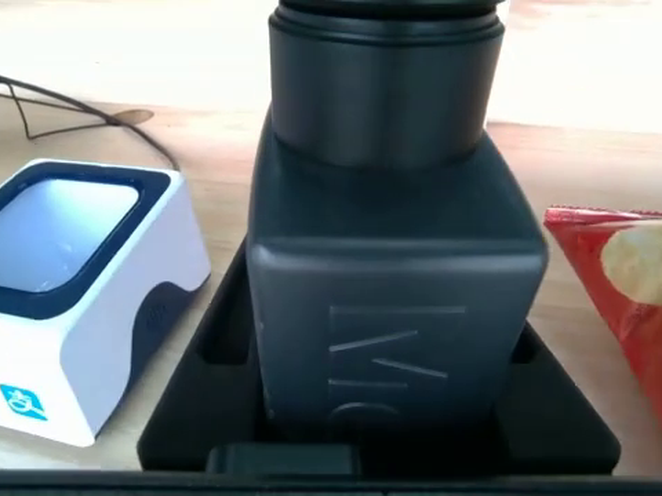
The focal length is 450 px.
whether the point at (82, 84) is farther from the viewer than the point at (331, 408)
Yes
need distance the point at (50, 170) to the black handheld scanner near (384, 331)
Around 226 mm, point to point.
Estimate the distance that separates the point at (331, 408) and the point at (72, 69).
My estimate is 545 mm.
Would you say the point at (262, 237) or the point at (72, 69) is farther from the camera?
Looks like the point at (72, 69).
